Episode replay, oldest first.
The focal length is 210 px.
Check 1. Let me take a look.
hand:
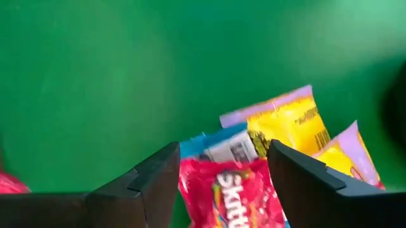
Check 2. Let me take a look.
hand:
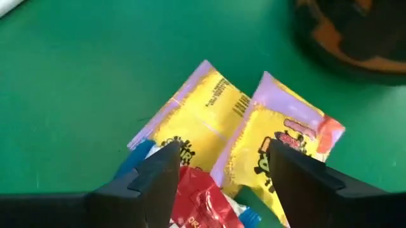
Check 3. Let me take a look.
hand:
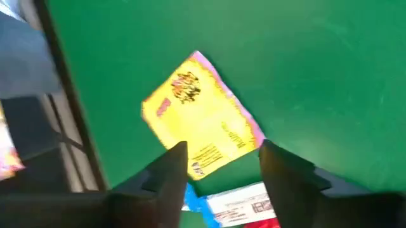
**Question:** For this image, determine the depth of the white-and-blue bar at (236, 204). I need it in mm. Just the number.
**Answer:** 162

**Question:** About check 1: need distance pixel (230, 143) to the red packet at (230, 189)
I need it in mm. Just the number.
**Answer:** 32

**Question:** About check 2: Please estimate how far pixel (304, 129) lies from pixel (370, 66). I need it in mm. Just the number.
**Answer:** 52

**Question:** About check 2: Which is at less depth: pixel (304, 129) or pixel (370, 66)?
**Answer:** pixel (370, 66)

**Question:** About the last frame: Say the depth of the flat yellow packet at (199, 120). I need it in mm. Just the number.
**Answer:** 161

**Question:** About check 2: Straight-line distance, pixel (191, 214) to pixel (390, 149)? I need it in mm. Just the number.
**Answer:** 153

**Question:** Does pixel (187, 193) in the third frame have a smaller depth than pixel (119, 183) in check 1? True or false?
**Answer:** False

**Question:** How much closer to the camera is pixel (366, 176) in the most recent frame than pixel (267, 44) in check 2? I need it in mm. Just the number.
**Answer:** 33

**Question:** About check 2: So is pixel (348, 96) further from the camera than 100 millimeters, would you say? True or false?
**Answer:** True

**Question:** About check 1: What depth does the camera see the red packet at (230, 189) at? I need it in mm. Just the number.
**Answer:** 130

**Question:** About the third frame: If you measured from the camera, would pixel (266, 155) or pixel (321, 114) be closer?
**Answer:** pixel (266, 155)

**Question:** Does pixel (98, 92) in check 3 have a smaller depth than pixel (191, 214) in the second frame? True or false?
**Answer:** False

